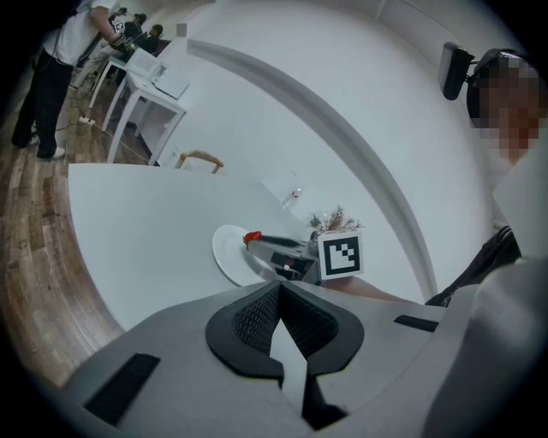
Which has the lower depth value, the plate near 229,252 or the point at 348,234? the point at 348,234
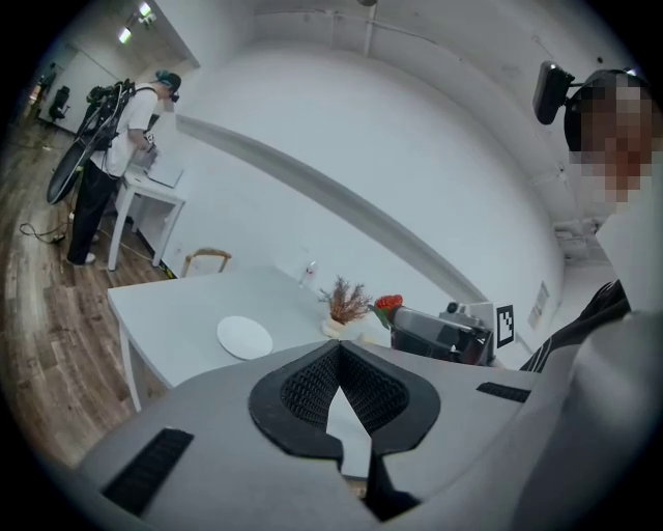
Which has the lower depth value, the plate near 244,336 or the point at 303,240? the plate near 244,336
